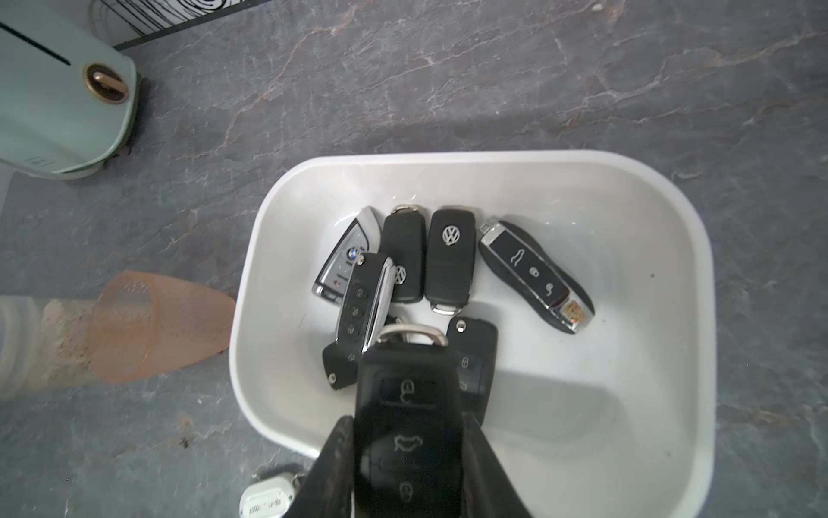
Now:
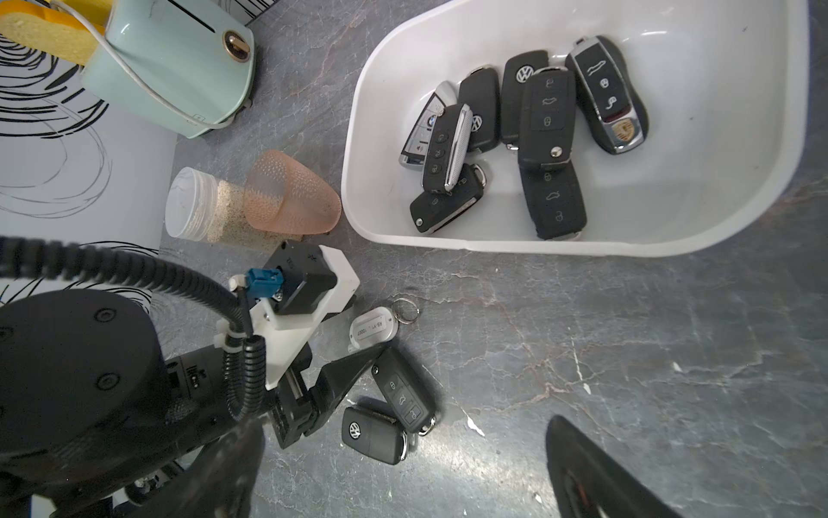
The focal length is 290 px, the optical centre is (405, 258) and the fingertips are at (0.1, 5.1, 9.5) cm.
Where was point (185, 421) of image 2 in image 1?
out of view
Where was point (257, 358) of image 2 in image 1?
out of view
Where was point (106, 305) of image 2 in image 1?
out of view
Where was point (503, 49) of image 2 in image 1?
[430, 197]
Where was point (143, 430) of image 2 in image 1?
out of view
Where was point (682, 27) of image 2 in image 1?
[597, 230]
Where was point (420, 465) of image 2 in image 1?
out of view
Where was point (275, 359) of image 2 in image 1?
out of view
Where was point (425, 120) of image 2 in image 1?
[345, 250]
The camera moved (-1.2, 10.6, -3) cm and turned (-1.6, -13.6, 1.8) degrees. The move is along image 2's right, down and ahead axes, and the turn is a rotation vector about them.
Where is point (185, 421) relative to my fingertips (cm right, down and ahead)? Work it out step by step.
Same point in image 1: out of view, so can't triangulate
Depth by eye ≈ 16.5 cm
Right of the camera ≈ -12.6 cm
Down from the camera ≈ 8.7 cm
From the fingertips = (right, down, depth) - fingertips = (-12.6, 8.7, 16.5) - (0.1, 5.1, 9.5) = (-12.7, 3.6, 7.0) cm
Between the fingers? no
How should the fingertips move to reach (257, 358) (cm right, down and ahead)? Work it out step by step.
Same point in image 1: out of view, so can't triangulate
Depth by eye ≈ 14.6 cm
Right of the camera ≈ -7.5 cm
Down from the camera ≈ 4.7 cm
From the fingertips = (right, down, depth) - fingertips = (-7.5, 4.7, 14.6) - (0.1, 5.1, 9.5) = (-7.6, -0.4, 5.1) cm
Between the fingers? no
